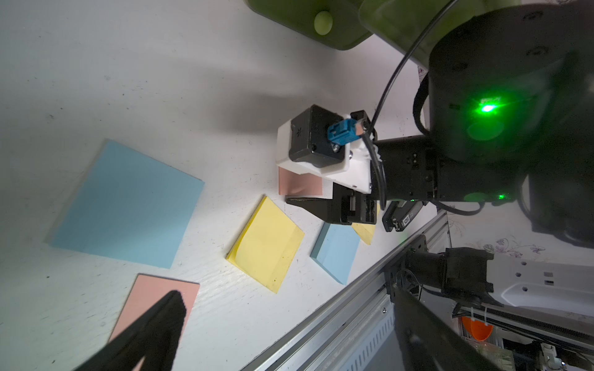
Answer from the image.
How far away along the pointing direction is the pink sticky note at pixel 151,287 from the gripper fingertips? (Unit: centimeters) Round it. 5 centimeters.
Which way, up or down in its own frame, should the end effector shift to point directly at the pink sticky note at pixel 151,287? Down.
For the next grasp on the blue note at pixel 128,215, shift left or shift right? Left.
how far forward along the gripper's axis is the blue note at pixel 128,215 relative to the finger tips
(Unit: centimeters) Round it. 7 centimeters.
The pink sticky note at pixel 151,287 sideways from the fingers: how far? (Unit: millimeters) 117 millimeters left.
